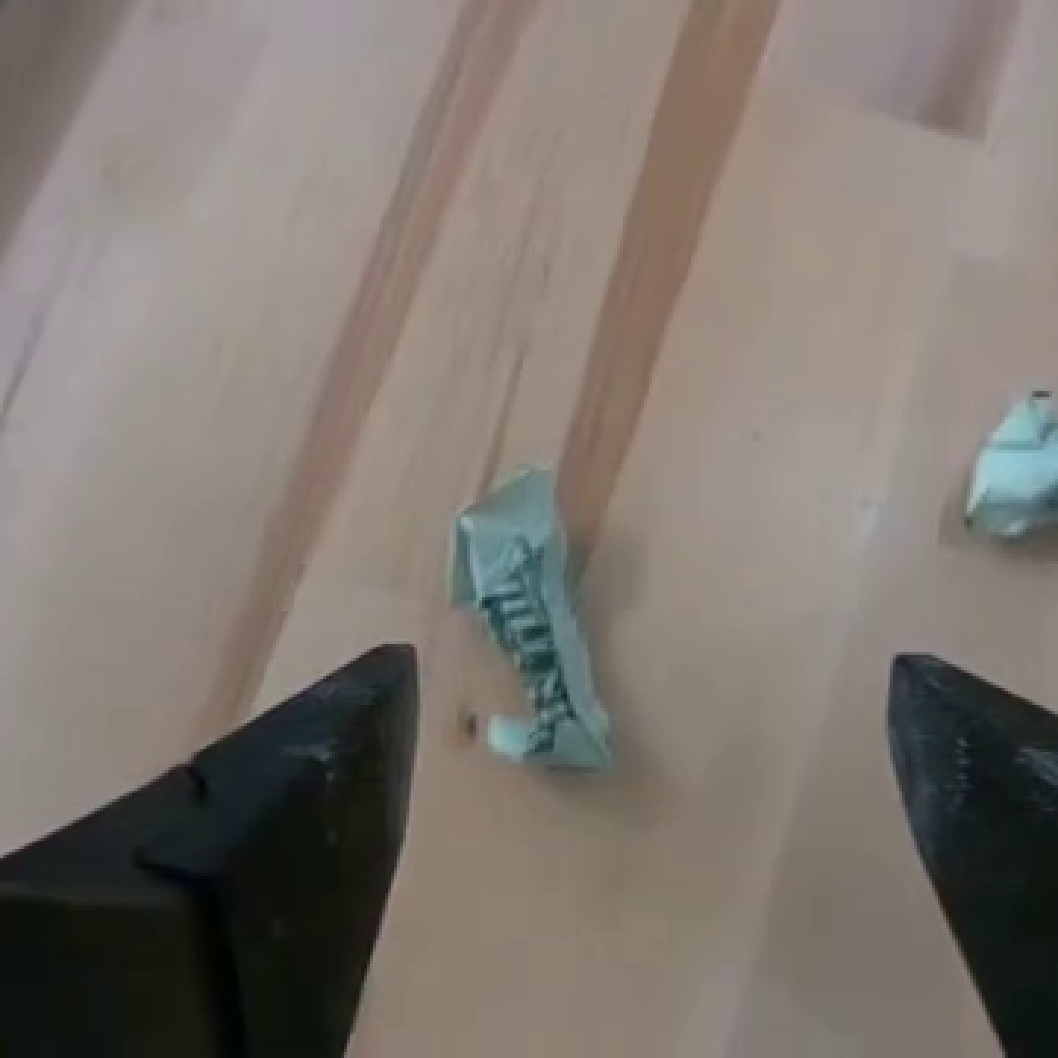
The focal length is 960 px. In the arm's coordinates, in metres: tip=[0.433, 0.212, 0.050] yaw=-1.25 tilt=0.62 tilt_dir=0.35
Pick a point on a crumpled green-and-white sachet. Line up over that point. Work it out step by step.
Crumpled green-and-white sachet: at (530, 624)
Where the gripper would land: (653, 733)
Gap right in the picture ≈ -0.019 m
Gap up in the picture ≈ 0.016 m
Picture right, in the arm's axes = (cos(yaw), sin(yaw)) = (cos(-1.25), sin(-1.25)) = (0.315, -0.949)
Picture up, in the arm's axes = (-sin(yaw), cos(yaw)) = (0.949, 0.315)
Move = gap right * picture right + gap up * picture up = -0.019 * (0.315, -0.949) + 0.016 * (0.949, 0.315) = (0.009, 0.023) m
Goal = tip + move = (0.433, 0.212) + (0.009, 0.023) = (0.442, 0.235) m
Length of the move = sqrt(0.009^2 + 0.023^2) = 0.025 m
Lined up already (within 0.02 m)? 0.025 >= 0.02, so no
